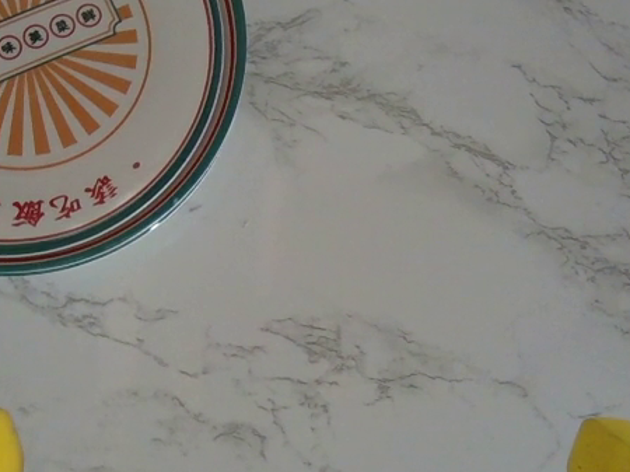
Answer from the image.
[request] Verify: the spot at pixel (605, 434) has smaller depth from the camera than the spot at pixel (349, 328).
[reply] yes
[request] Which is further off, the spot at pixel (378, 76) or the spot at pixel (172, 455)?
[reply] the spot at pixel (378, 76)
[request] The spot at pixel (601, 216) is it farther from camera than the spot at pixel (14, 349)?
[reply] yes
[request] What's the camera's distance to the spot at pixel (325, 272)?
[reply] approx. 26.4 centimeters
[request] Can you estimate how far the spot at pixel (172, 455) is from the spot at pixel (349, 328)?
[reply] approx. 10.1 centimeters
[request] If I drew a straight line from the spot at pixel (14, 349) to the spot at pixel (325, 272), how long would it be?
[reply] approx. 14.9 centimeters
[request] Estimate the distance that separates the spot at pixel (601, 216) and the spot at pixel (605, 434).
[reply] approx. 22.5 centimeters
